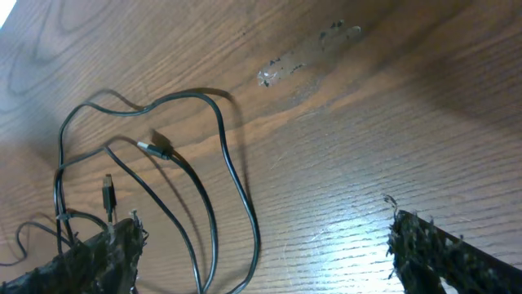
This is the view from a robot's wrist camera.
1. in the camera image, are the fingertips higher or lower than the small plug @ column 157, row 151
lower
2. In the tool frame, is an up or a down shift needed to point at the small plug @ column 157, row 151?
down
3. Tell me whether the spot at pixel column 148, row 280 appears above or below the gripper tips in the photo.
below
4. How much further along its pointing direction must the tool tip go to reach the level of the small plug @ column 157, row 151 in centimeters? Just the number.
16.0
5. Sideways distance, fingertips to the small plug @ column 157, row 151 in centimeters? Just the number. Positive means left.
10.0
